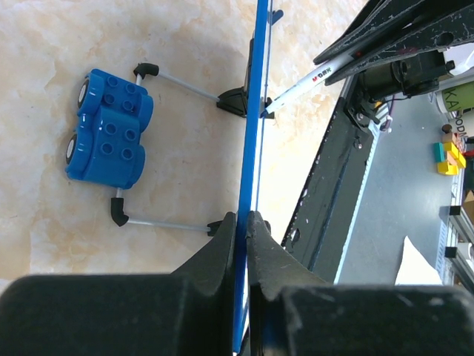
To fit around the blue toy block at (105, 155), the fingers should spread 5 cm.
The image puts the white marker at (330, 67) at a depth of 23 cm.
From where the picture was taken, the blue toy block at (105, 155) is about 24 cm away.
